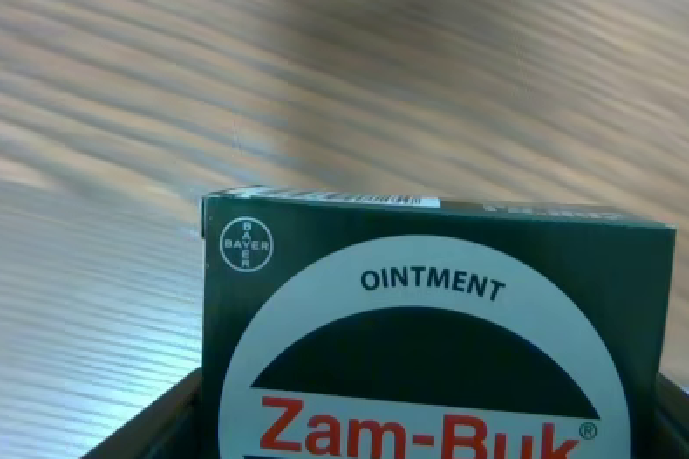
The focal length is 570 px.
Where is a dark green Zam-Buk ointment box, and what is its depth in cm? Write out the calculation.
Pixel: (431, 348)
Endpoints: (204, 346), (660, 351)
Size in pixels = sqrt((660 - 204)^2 + (351 - 346)^2) = 456 px
Physical size: about 6.2 cm
Depth = focal length * physical size / size in pixels = 570 * 6.2 / 456 = 7.8 cm
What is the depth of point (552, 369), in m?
0.076
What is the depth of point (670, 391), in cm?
8.0
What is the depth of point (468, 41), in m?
0.242
